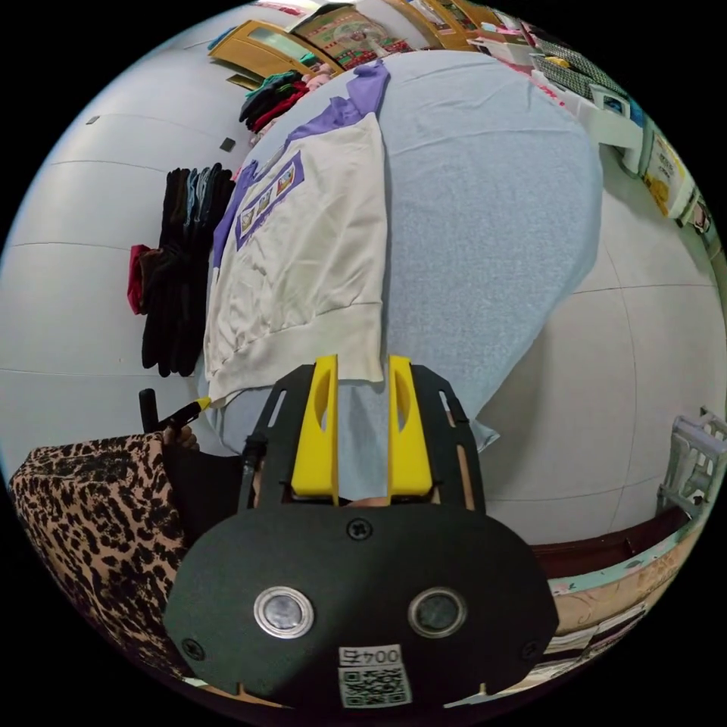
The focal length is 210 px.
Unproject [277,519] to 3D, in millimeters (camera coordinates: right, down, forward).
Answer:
(-23, 40, 45)

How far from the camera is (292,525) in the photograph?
0.146 feet

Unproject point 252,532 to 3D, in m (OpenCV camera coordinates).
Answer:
(-0.030, 0.043, 0.041)

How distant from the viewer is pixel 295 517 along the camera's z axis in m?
0.046

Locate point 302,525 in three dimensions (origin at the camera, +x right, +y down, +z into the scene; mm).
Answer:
(-16, 41, 45)

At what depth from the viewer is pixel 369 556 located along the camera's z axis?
0.039 metres

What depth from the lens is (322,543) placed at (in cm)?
4.1

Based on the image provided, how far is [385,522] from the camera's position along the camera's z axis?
46 mm

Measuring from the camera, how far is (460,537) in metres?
0.041

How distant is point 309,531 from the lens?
4.4 centimetres

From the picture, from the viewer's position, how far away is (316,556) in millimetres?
38

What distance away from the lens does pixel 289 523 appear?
4.5cm

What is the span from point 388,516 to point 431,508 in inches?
0.47
